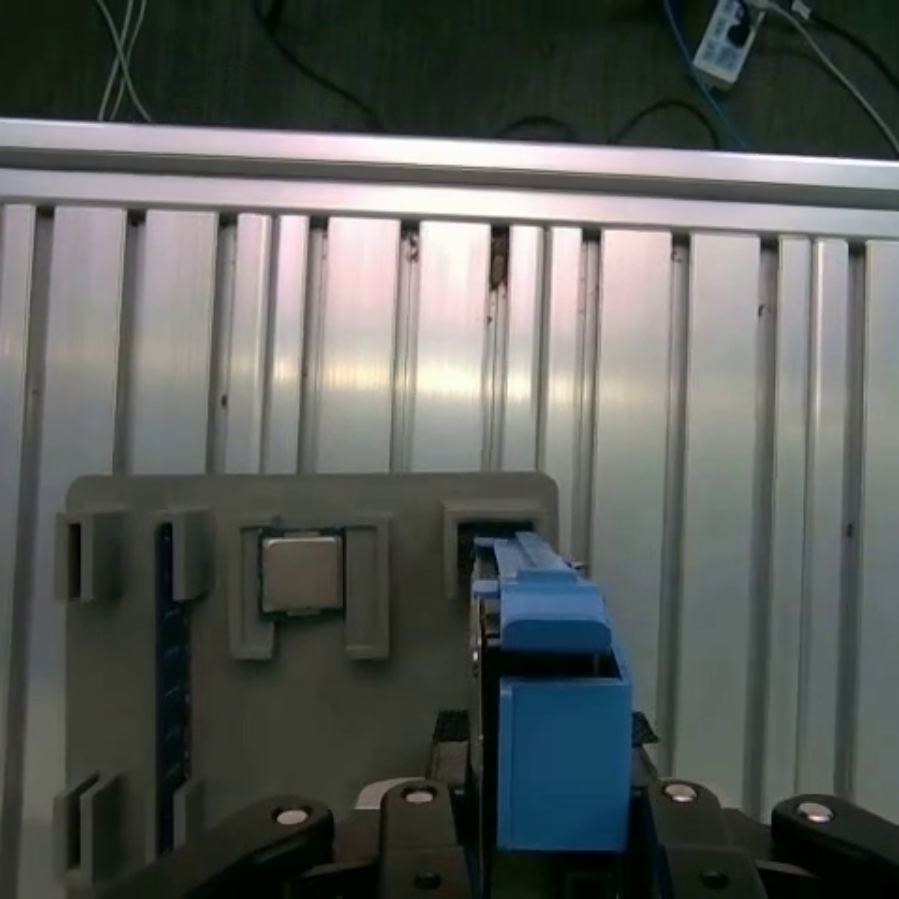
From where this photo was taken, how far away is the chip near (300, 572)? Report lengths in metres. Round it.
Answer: 0.30 metres, roughly.
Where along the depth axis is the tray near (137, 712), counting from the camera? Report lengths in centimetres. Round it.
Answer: It's about 31 centimetres away.
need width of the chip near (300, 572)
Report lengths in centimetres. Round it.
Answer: Looks like 3 centimetres.
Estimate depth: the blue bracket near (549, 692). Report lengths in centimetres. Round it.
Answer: I'd say 11 centimetres.
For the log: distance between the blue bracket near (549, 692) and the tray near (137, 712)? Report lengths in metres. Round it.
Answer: 0.26 metres
